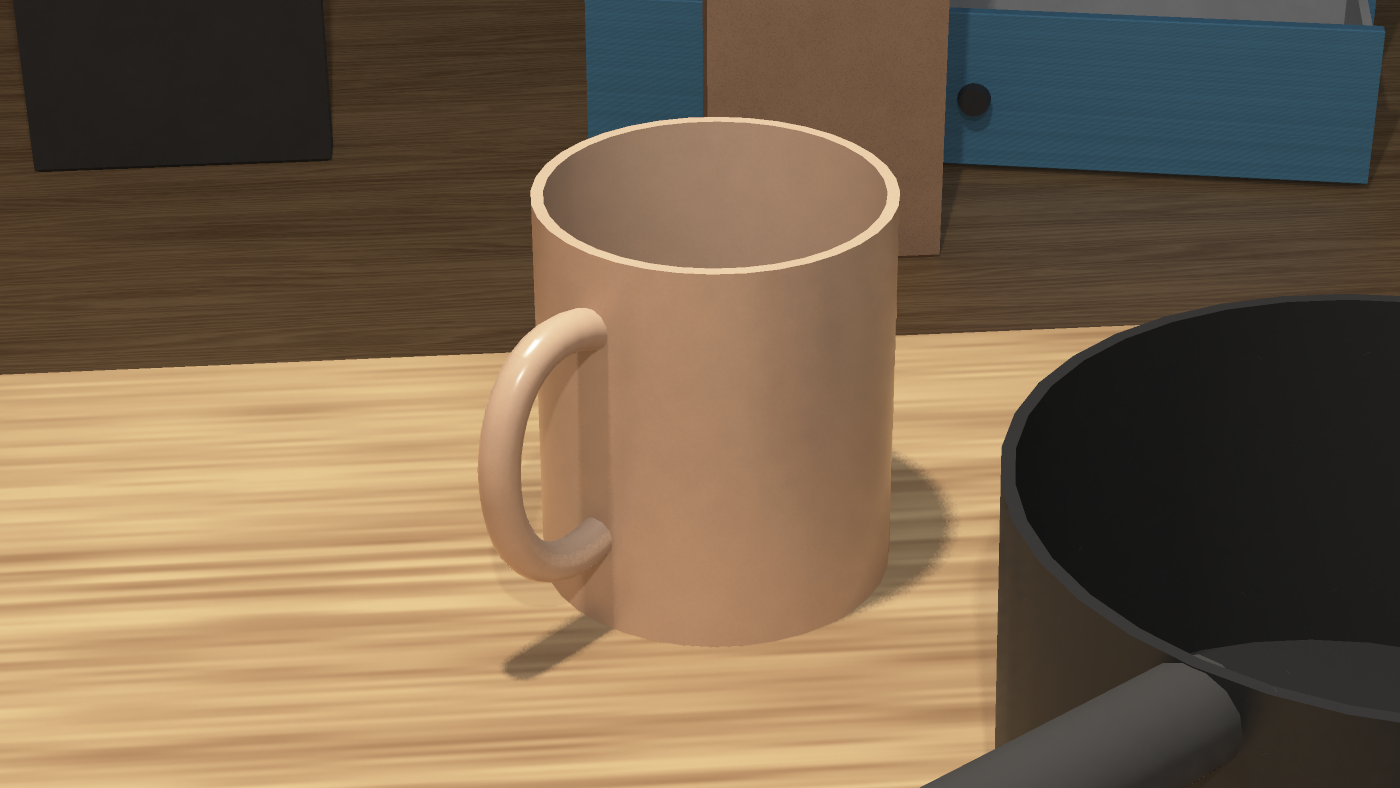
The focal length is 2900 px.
Question: Work out how far the surface at (713,179) is from the mug seen at (704,381).
Answer: roughly 9cm

Question: Need depth of the mug seen at (704,381) from the camera.
Answer: roughly 67cm

Question: From the viewpoint of this shot, is the surface at (713,179) under 200cm away? Answer yes or no.
Answer: yes

Question: Between the surface at (1246,321) and the surface at (1195,243), which is further from where the shot was taken?
Answer: the surface at (1195,243)

Question: Find the distance between the surface at (664,349) and the surface at (779,604).
Answer: roughly 8cm

